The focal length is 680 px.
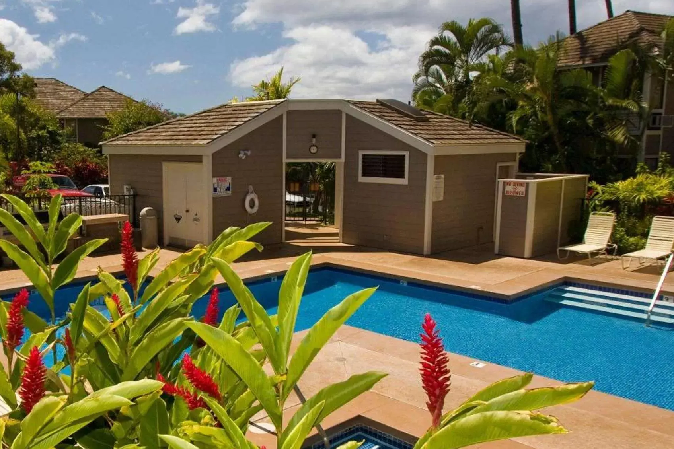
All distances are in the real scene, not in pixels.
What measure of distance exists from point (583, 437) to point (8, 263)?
11791 millimetres

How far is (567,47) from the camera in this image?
26505 mm

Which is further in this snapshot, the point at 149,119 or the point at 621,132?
the point at 149,119

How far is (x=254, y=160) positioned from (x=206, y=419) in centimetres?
1484

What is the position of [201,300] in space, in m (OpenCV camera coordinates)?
(-2.55, 1.42, 12.52)

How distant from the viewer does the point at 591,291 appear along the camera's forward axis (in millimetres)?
13352

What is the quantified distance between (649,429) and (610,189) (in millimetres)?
11664

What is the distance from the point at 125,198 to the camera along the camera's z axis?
17.4 meters

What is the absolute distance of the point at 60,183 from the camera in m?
23.0

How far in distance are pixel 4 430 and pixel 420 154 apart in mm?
14608

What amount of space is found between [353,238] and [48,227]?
15.1 m

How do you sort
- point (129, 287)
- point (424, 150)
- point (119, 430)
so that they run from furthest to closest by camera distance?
point (424, 150) > point (129, 287) > point (119, 430)

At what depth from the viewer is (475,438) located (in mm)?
1346

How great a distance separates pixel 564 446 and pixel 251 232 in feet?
14.7

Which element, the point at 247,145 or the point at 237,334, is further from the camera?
the point at 247,145

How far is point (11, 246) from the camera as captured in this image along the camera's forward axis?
2511 millimetres

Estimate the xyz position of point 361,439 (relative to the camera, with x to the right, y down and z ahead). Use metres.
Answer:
(0.23, 2.08, 6.43)

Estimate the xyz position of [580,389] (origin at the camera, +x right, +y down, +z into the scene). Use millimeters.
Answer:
(521, 354, 1456)

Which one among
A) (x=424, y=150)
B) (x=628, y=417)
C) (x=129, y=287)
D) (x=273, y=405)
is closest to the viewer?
(x=273, y=405)

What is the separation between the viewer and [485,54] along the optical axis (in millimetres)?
25056

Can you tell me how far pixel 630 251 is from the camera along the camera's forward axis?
16.3 meters

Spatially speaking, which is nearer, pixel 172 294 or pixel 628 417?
pixel 172 294

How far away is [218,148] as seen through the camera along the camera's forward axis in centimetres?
1567
